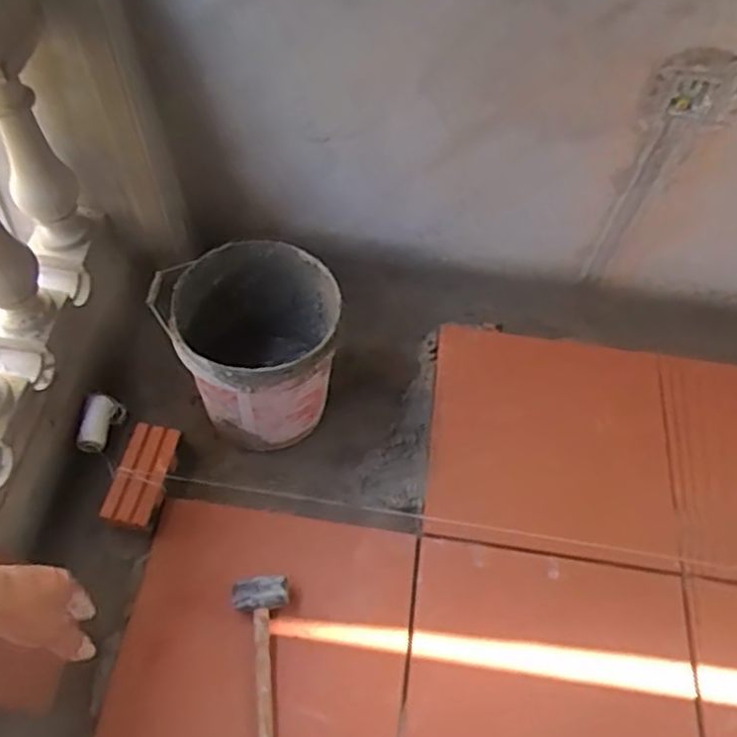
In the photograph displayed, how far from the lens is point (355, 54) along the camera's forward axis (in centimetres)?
130.3

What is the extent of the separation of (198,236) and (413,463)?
0.769 meters

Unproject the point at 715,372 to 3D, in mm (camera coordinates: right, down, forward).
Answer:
(787, 8, 1625)

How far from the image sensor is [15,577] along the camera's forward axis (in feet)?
2.039

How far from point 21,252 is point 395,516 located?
0.874m

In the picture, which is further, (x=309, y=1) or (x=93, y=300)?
(x=93, y=300)

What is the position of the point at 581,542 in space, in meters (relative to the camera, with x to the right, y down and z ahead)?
(0.416, 0.339, 1.413)

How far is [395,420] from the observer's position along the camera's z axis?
1568 millimetres

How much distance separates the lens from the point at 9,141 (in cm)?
129.7

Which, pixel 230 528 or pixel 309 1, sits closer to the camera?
pixel 309 1

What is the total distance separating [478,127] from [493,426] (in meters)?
0.626

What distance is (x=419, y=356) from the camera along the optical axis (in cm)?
164.5

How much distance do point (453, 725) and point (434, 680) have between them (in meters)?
0.077

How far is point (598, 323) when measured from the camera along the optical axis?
68.34 inches

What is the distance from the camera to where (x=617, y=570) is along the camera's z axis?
1399 millimetres

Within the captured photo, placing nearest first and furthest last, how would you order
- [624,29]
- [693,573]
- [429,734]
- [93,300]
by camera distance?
[624,29], [429,734], [693,573], [93,300]

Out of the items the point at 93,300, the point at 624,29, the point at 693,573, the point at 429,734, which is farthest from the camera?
the point at 93,300

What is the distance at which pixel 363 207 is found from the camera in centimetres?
161.9

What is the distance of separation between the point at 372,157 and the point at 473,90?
0.278m

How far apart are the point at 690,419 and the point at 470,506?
0.516 metres

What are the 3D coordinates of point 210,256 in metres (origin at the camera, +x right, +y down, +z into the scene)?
(-0.303, -0.214, 1.342)

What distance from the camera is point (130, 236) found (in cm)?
168.3

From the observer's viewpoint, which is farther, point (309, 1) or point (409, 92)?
point (409, 92)
